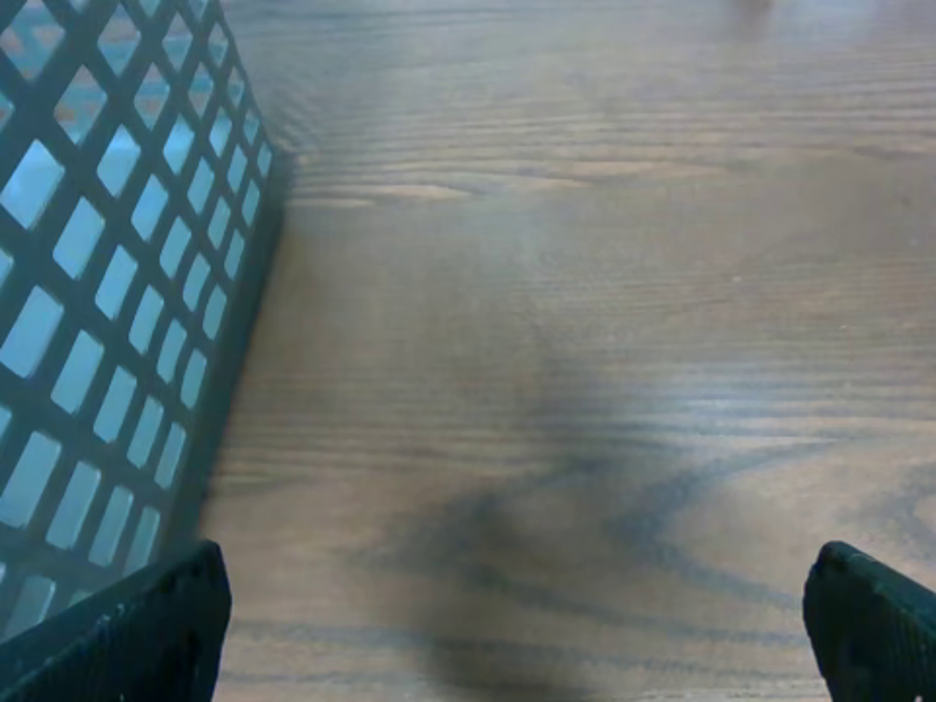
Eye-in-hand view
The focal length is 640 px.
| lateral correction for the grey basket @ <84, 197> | left |
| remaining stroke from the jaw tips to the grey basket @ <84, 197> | 13.4 centimeters |
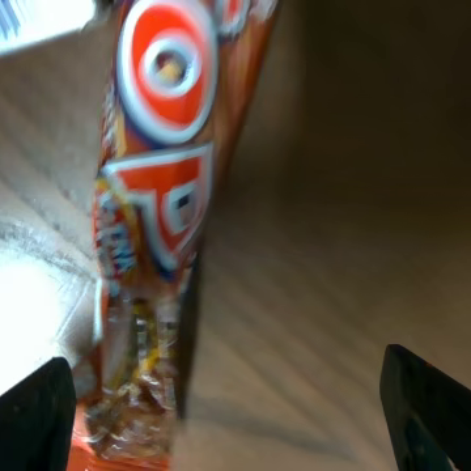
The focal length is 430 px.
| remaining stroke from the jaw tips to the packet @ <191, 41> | 2.9 centimeters |
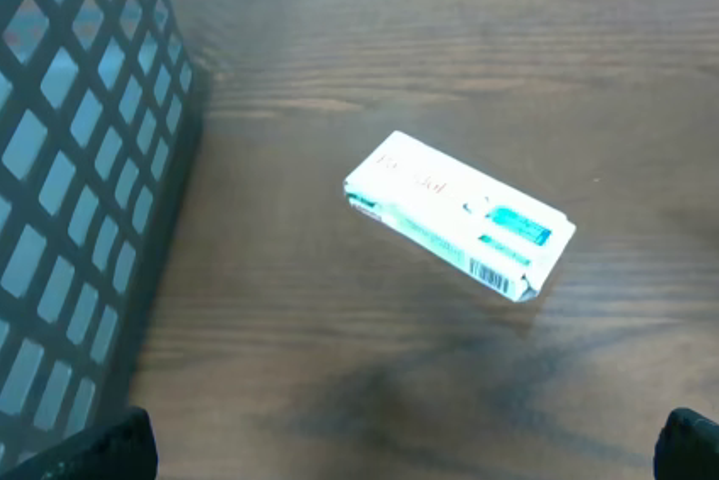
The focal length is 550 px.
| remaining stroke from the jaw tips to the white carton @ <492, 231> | 20.3 centimeters |
